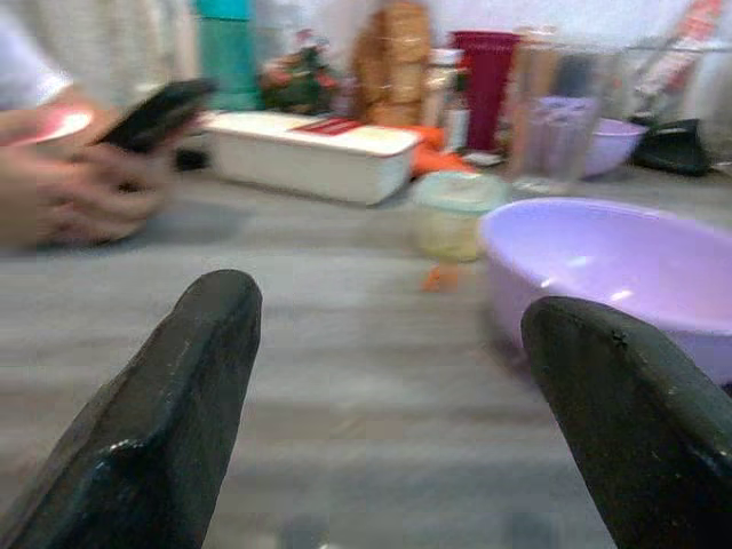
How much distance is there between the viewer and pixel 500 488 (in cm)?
17.7

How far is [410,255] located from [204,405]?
29.1 cm

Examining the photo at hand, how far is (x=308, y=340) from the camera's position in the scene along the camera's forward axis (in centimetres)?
25.3

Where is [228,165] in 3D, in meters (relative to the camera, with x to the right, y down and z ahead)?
(-0.145, -0.112, 0.474)

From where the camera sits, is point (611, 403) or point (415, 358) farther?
point (415, 358)

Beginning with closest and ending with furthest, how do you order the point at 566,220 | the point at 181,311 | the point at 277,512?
1. the point at 181,311
2. the point at 277,512
3. the point at 566,220

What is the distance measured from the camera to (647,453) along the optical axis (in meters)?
0.065

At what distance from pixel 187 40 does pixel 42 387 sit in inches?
25.81

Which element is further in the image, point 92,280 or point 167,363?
point 92,280

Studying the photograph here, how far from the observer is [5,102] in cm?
50.5

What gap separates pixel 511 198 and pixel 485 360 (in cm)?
24.0

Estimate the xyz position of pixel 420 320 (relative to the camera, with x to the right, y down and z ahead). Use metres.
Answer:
(0.029, 0.027, 0.274)

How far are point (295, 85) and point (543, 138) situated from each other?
13.36 inches

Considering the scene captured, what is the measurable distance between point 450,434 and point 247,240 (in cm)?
22.9

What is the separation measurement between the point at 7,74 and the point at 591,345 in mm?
640

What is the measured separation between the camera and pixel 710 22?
63.5 cm

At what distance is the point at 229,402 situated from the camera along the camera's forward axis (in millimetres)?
79

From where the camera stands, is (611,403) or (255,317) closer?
(611,403)

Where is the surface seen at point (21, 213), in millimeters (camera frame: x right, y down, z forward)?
(-220, -39, 291)

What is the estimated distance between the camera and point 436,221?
33.4 centimetres

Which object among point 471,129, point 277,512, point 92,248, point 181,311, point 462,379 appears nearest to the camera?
point 181,311

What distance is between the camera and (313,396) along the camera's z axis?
216mm

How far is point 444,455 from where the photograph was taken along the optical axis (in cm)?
19.0
